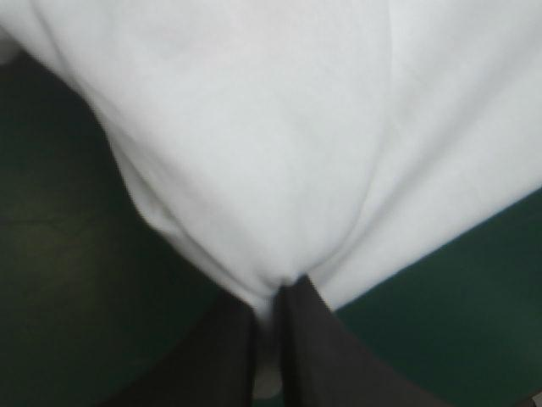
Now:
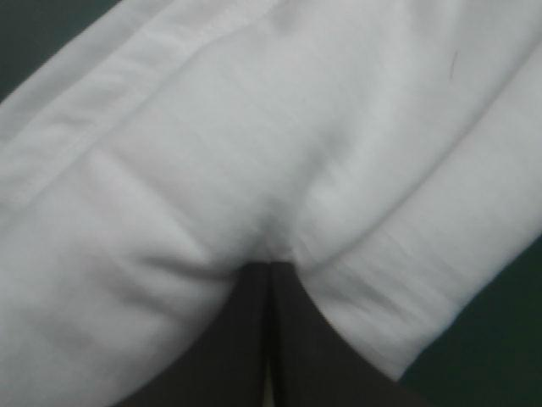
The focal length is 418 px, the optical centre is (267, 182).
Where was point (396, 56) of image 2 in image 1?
out of view
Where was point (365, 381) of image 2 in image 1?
on the gripper
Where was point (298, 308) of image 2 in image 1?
on the gripper
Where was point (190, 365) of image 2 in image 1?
on the gripper
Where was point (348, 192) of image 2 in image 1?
out of view
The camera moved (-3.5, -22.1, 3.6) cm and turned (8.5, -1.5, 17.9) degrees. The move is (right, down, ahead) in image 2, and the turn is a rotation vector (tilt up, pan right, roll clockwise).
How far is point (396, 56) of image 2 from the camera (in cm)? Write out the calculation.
Same point in image 1: out of view, so can't triangulate
Estimated depth ≈ 12.2 cm
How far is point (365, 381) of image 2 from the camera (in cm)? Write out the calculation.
Same point in image 1: it moves with the camera, so can't triangulate
Estimated depth ≈ 6.5 cm
